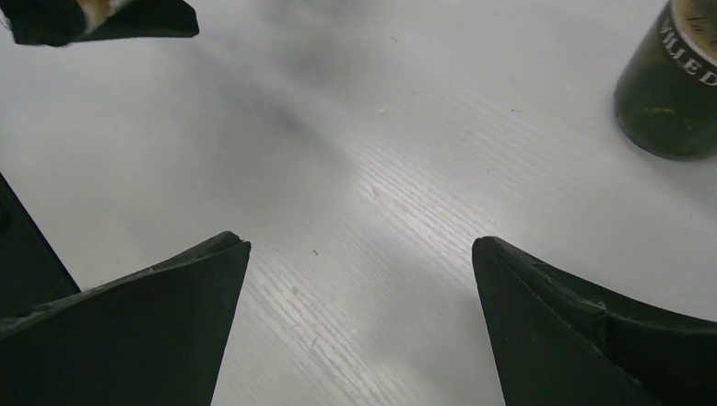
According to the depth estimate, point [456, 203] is 0.253 m from the camera.
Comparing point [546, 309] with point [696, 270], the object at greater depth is point [696, 270].
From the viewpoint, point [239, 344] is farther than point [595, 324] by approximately 0.188 m.
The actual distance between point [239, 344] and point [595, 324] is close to 0.236 m.
